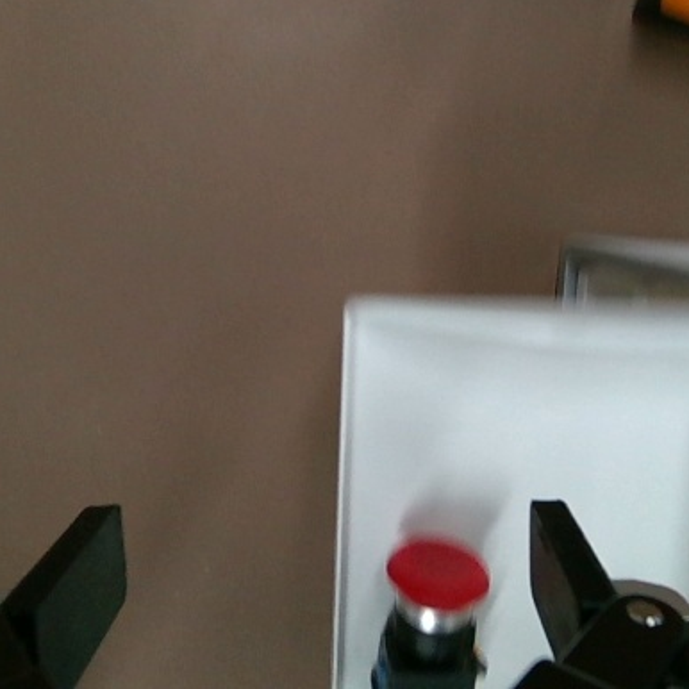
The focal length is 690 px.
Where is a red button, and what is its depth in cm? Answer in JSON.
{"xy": [438, 573], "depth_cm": 25.2}
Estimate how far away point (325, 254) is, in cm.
40.6
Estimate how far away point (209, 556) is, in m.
0.427
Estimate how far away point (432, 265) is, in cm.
41.4
